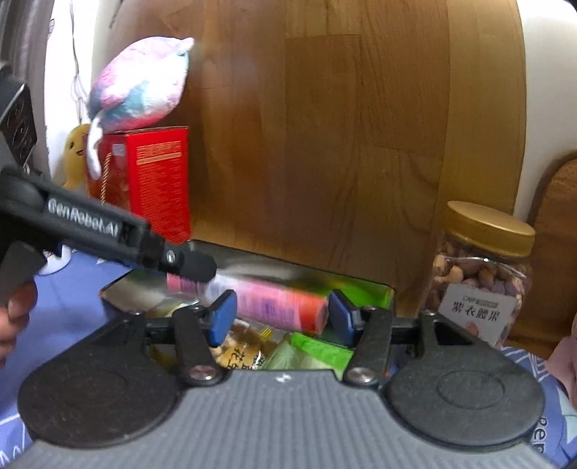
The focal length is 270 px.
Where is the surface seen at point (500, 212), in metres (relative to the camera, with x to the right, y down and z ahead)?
(0.200, -0.019, 0.186)

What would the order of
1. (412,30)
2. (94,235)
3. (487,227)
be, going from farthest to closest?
(412,30) > (487,227) > (94,235)

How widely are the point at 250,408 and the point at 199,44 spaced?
0.428m

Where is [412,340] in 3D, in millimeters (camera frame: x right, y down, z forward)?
(49, 40, 86)

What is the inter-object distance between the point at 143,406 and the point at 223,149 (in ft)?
1.172

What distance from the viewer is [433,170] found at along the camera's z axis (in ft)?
0.755

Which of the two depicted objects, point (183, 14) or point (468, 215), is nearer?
point (468, 215)

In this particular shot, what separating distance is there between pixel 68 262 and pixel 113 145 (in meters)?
0.210

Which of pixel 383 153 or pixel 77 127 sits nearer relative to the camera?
pixel 383 153

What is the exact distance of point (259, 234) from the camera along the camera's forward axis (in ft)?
1.245

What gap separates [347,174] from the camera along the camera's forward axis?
280mm

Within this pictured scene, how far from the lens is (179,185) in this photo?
0.360 meters

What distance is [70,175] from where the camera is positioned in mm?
400

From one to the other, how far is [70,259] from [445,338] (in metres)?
0.483

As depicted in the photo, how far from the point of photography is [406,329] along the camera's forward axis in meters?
0.087

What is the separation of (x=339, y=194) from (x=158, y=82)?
0.872 ft

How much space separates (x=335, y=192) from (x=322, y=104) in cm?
10.0

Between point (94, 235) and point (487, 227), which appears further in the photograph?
point (487, 227)

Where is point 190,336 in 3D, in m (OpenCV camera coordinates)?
(-0.028, 0.032, 0.074)

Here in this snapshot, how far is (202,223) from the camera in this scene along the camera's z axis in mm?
429

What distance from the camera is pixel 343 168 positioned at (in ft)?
0.920

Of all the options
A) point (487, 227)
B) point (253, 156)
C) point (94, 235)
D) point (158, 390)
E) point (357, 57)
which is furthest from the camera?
point (253, 156)

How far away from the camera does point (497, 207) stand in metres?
0.205
